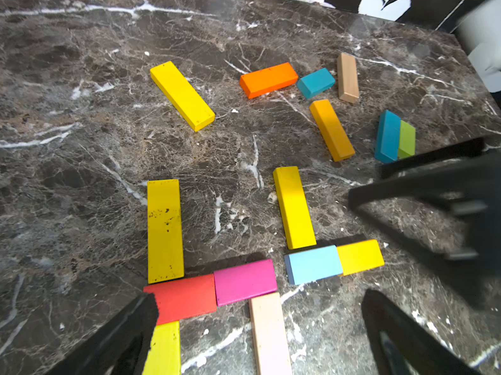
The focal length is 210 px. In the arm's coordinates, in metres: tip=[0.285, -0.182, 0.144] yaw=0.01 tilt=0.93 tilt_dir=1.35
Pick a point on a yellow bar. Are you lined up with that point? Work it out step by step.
Yellow bar: at (165, 249)
Going straight down, the gripper lands at: (221, 291)
Error right in the image ~ -0.053 m
Error up in the image ~ 0.034 m
Image right, in the arm's axes = (cos(yaw), sin(yaw)) = (cos(0.01), sin(0.01)) = (1.000, 0.010)
Image up, in the arm's axes = (-sin(yaw), cos(yaw)) = (-0.010, 1.000)
Move = error right * image right + error up * image up = -0.053 * (1.000, 0.010) + 0.034 * (-0.010, 1.000) = (-0.053, 0.033) m
Goal = tip + move = (0.285, -0.182) + (-0.053, 0.033) = (0.232, -0.149) m
Distance to move = sqrt((-0.053)**2 + 0.033**2) = 0.062 m
Lined up (within 0.02 m)? 0.062 >= 0.02, so no
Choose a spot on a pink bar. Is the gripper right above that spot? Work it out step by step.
Pink bar: at (243, 282)
Going straight down, the gripper lands at: (221, 291)
Error right in the image ~ 0.021 m
Error up in the image ~ 0.007 m
Image right, in the arm's axes = (cos(yaw), sin(yaw)) = (cos(0.01), sin(0.01)) = (1.000, 0.010)
Image up, in the arm's axes = (-sin(yaw), cos(yaw)) = (-0.010, 1.000)
Move = error right * image right + error up * image up = 0.021 * (1.000, 0.010) + 0.007 * (-0.010, 1.000) = (0.021, 0.007) m
Goal = tip + move = (0.285, -0.182) + (0.021, 0.007) = (0.306, -0.175) m
Distance to move = sqrt(0.021**2 + 0.007**2) = 0.022 m
Lined up (within 0.02 m)? 0.022 >= 0.02, so no
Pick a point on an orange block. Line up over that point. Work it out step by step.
Orange block: at (258, 83)
Going straight down, the gripper lands at: (221, 291)
Error right in the image ~ 0.037 m
Error up in the image ~ 0.248 m
Image right, in the arm's axes = (cos(yaw), sin(yaw)) = (cos(0.01), sin(0.01)) = (1.000, 0.010)
Image up, in the arm's axes = (-sin(yaw), cos(yaw)) = (-0.010, 1.000)
Move = error right * image right + error up * image up = 0.037 * (1.000, 0.010) + 0.248 * (-0.010, 1.000) = (0.035, 0.248) m
Goal = tip + move = (0.285, -0.182) + (0.035, 0.248) = (0.320, 0.066) m
Distance to move = sqrt(0.035**2 + 0.248**2) = 0.250 m
Lined up before the move (within 0.02 m)? 0.250 >= 0.02, so no
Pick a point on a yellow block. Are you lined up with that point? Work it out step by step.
Yellow block: at (190, 105)
Going straight down, the gripper lands at: (221, 291)
Error right in the image ~ -0.048 m
Error up in the image ~ 0.190 m
Image right, in the arm's axes = (cos(yaw), sin(yaw)) = (cos(0.01), sin(0.01)) = (1.000, 0.010)
Image up, in the arm's axes = (-sin(yaw), cos(yaw)) = (-0.010, 1.000)
Move = error right * image right + error up * image up = -0.048 * (1.000, 0.010) + 0.190 * (-0.010, 1.000) = (-0.050, 0.190) m
Goal = tip + move = (0.285, -0.182) + (-0.050, 0.190) = (0.235, 0.008) m
Distance to move = sqrt((-0.050)**2 + 0.190**2) = 0.196 m
Lined up (within 0.02 m)? 0.196 >= 0.02, so no
